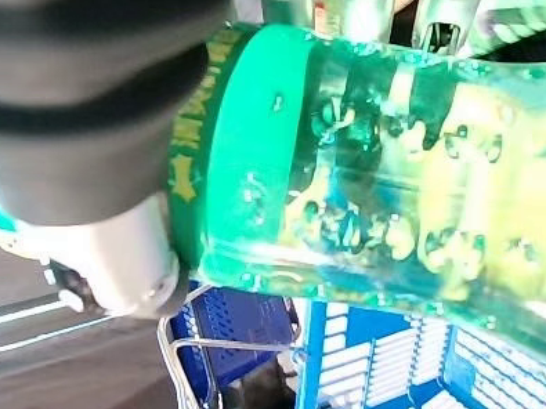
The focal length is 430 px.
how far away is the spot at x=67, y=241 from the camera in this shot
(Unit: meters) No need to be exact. 0.08 m or so.
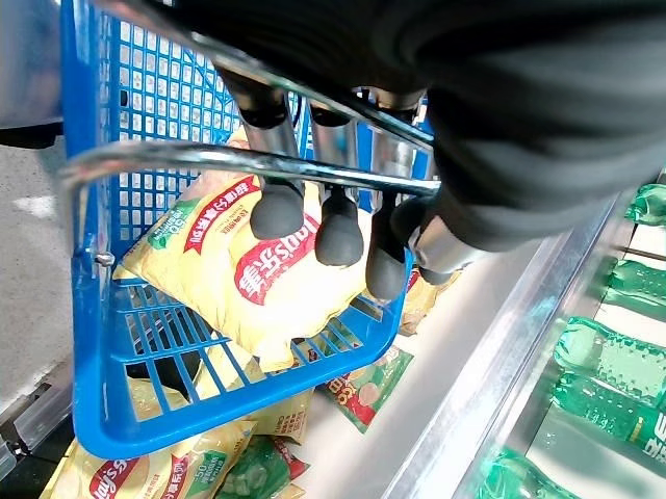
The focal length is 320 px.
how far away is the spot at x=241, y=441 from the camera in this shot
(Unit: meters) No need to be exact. 0.43 m or so.
